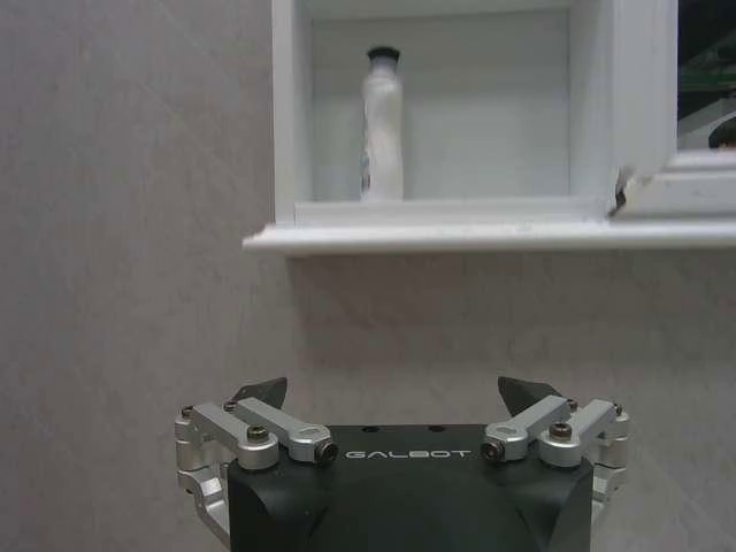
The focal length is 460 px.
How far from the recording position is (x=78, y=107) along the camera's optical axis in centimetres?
51.5

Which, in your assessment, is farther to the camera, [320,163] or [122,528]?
[122,528]

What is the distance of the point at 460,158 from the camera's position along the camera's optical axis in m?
0.477

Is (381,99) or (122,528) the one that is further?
(122,528)

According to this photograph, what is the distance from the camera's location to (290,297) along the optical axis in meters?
0.501

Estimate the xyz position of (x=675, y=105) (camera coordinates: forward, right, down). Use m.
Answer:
(0.352, 0.240, -0.139)

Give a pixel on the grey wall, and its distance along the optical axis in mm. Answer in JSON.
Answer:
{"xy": [128, 230], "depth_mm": 515}

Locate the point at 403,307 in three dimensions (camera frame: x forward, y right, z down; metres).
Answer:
(0.491, 0.037, 0.028)

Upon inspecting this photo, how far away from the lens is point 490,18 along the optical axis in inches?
18.45

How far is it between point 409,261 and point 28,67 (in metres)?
0.490

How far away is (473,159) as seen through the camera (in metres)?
0.476

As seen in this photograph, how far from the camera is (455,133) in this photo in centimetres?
47.7

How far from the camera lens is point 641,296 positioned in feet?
1.547

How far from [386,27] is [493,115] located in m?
0.147

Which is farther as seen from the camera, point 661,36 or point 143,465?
point 143,465

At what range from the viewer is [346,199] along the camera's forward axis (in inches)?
19.24

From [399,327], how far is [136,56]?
16.66 inches

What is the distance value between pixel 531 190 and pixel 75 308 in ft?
1.729
